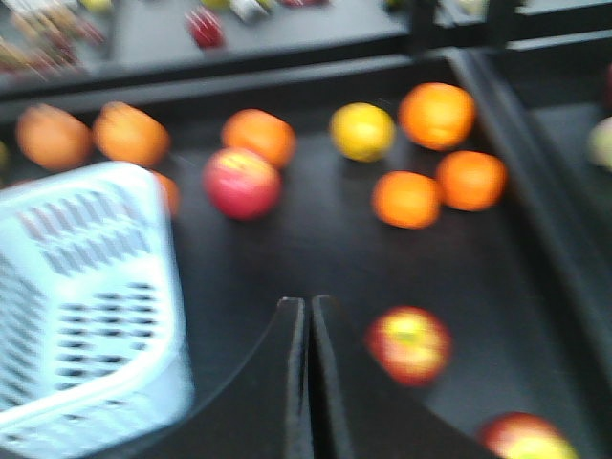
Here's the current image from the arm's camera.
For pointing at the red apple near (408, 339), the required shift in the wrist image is down.
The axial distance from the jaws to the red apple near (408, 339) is 26.4 cm.
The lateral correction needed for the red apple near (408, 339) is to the right.
